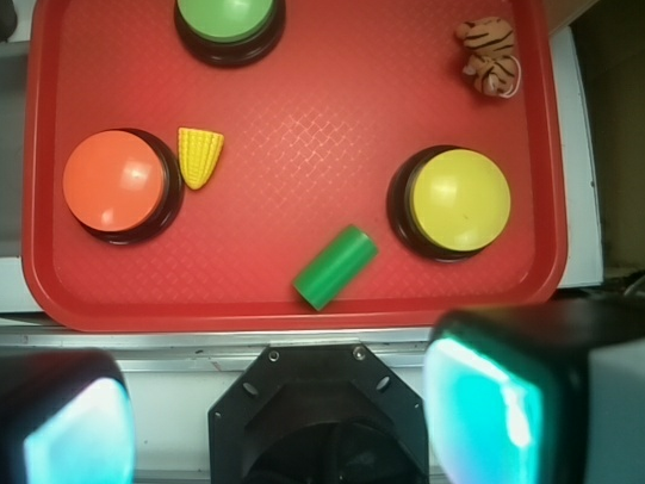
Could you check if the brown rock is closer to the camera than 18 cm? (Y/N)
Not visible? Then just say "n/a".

n/a

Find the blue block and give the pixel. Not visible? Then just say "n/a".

n/a

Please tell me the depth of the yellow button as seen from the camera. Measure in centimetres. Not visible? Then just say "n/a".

27.1 cm

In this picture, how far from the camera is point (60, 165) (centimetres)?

27.7 cm

